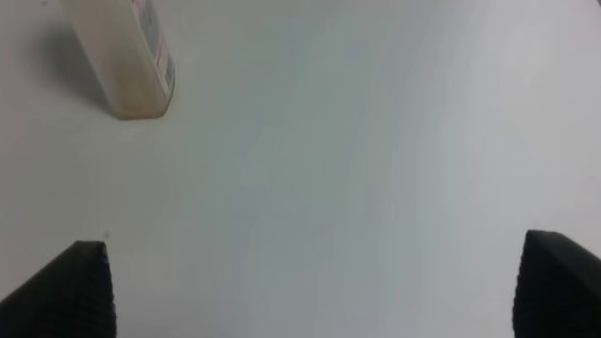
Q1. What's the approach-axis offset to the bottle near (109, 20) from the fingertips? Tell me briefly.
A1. The approach-axis offset between the TCP and the bottle near (109, 20) is 0.24 m.

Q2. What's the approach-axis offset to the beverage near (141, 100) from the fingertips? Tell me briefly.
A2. The approach-axis offset between the TCP and the beverage near (141, 100) is 0.28 m.

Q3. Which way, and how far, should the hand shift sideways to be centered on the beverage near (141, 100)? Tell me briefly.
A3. Taken left-right from the claw, the beverage near (141, 100) is located 0.10 m to the left.

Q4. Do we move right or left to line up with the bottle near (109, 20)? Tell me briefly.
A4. In this image, the bottle near (109, 20) sits on the gripper's left.

